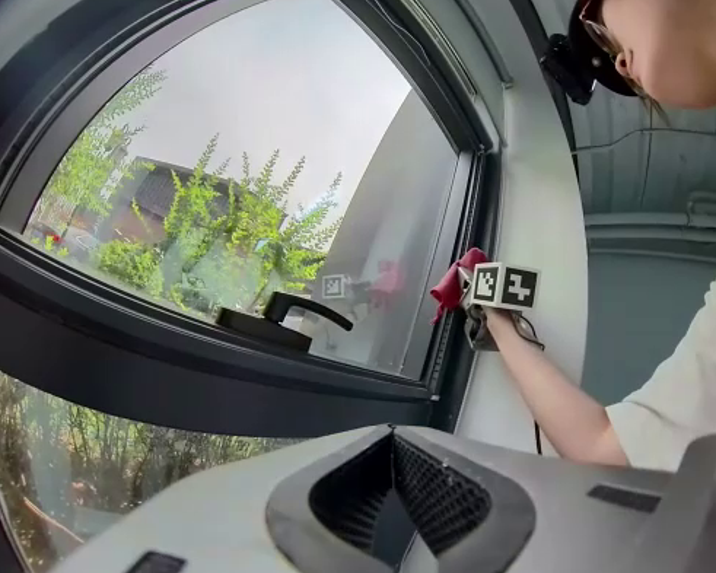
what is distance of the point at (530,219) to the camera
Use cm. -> 47.0
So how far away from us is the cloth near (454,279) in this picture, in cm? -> 43.6
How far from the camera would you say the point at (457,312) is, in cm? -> 45.0
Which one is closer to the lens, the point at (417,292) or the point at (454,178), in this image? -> point at (417,292)
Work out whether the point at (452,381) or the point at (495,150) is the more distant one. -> point at (495,150)
